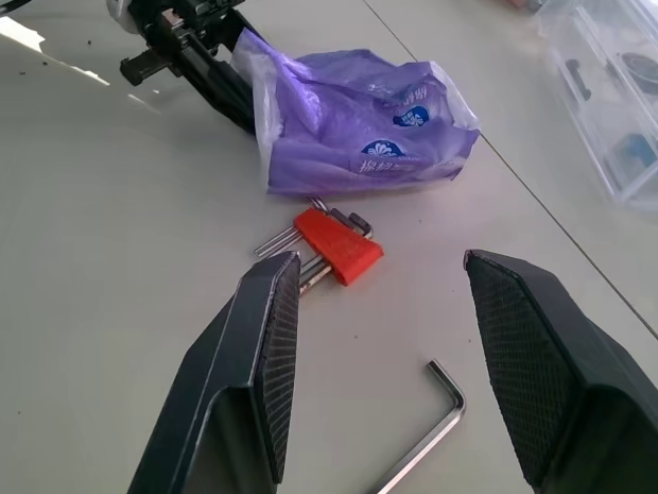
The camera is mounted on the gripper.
Give me the range from the camera to the surface at [553, 96]. approximately 381 mm
Which sits closer to the camera, the loose hex key located at [421, 442] or the surface at [221, 64], in this frame? the loose hex key located at [421, 442]
Please compute the straight-line distance between the loose hex key located at [421, 442] and the orange-red hex key holder located at [336, 247]. approximately 101 mm
What's the z-distance of the orange-red hex key holder located at [336, 247] from the camera? approximately 222 mm
Give the depth of the surface at [325, 287] relative to the camera. approximately 215 mm
What is the Euclidean distance between the surface at [325, 287] and the surface at [508, 391]? approximately 139 mm
What distance is the surface at [508, 391] from the camera at? approximately 80 mm
